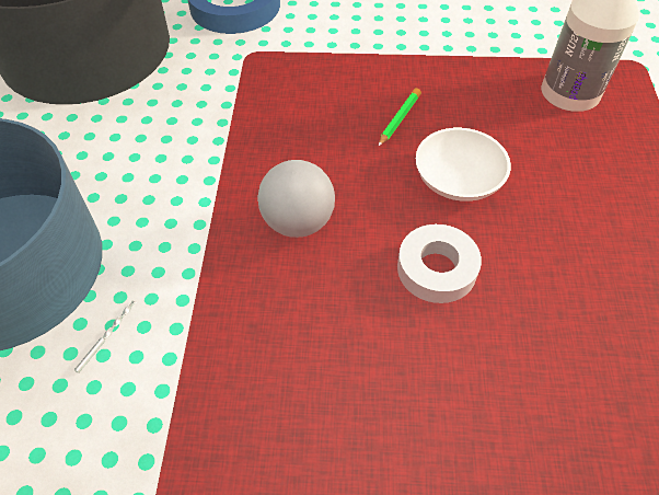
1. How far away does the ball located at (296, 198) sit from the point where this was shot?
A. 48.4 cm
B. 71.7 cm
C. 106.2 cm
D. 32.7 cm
A
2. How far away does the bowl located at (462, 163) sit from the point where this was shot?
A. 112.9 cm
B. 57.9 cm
B
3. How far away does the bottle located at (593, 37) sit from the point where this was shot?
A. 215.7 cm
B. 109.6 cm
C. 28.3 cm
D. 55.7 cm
D
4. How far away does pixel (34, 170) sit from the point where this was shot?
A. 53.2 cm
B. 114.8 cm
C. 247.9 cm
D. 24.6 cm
A
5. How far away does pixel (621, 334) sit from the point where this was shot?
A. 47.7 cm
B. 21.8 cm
A
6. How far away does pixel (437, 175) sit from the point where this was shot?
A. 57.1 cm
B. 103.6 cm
A
